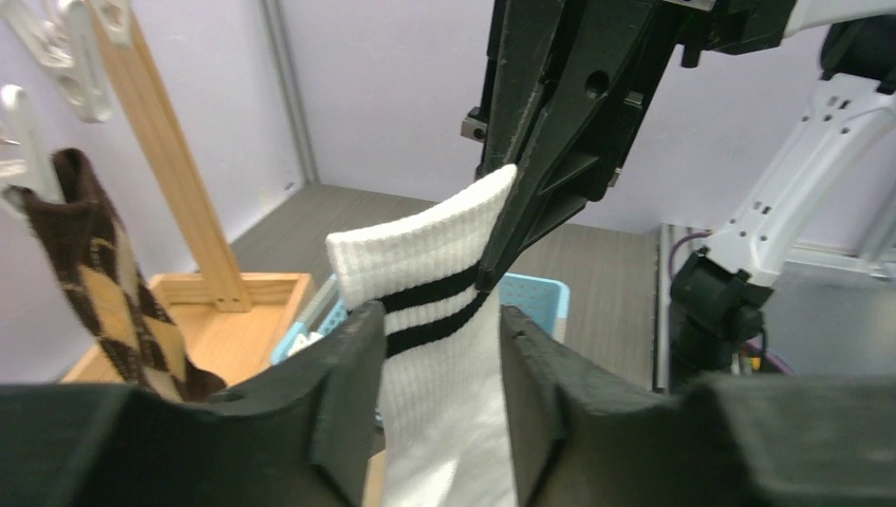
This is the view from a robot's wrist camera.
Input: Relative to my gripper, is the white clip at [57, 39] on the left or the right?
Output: left
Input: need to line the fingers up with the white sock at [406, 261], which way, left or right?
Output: left
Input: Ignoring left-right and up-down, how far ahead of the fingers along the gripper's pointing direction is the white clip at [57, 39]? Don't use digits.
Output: eleven centimetres
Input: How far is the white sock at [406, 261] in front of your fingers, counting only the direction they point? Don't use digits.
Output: one centimetre
